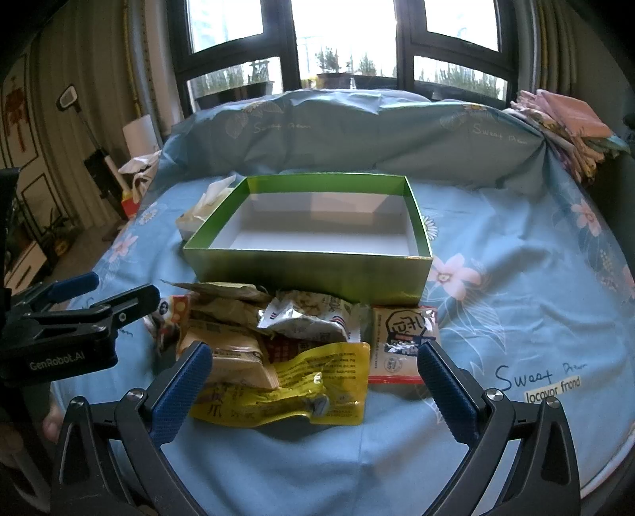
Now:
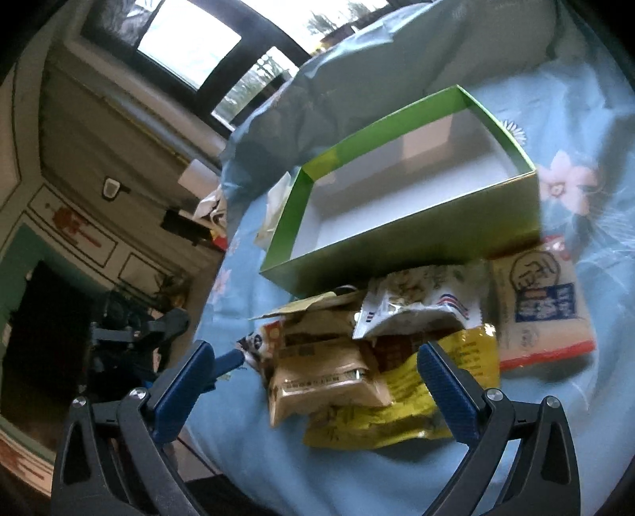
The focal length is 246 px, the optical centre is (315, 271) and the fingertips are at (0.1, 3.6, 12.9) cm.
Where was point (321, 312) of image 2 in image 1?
[232, 300]
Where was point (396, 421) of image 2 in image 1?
[281, 402]
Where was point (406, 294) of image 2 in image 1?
[305, 309]
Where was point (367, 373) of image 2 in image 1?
[262, 359]
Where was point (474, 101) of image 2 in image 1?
[411, 193]
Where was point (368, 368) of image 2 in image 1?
[263, 356]
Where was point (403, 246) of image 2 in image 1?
[311, 273]
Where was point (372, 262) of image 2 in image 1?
[282, 276]
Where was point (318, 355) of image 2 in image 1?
[223, 334]
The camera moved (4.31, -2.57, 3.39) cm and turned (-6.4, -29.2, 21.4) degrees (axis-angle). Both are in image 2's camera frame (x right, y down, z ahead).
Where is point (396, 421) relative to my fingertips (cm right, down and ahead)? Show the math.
Same point in image 1: (281, 402)
Lens distortion: too large to triangulate
Estimated depth ≈ 12.7 cm
Right of the camera ≈ 5.1 cm
Down from the camera ≈ 9.4 cm
From the fingertips = (right, down, depth) - fingertips = (5.1, 9.4, 12.7) - (0.1, 3.6, 12.9) = (5.0, 5.8, -0.2) cm
Is that point where the fingertips would close? no
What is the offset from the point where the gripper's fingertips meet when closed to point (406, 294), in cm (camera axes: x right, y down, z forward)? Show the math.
Same point in image 1: (305, 309)
Lens distortion: too large to triangulate
Estimated depth ≈ 17.2 cm
Right of the camera ≈ 6.7 cm
Down from the camera ≈ 1.7 cm
From the fingertips = (right, down, depth) - fingertips = (6.7, 1.7, 17.2) - (0.1, 3.6, 12.9) = (6.6, -1.9, 4.3) cm
Is that point where the fingertips would close? no
